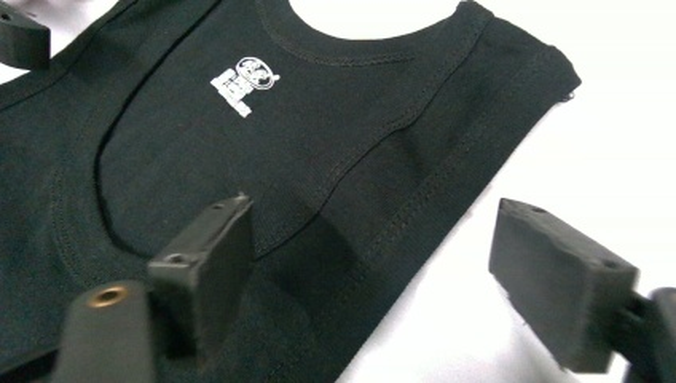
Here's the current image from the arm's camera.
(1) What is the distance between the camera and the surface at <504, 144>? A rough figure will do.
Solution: about 0.11 m
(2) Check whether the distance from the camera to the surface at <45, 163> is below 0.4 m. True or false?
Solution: true
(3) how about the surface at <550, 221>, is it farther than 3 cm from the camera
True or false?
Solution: true
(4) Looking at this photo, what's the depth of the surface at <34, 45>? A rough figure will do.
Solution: about 0.14 m
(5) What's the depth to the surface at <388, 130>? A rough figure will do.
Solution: about 0.12 m
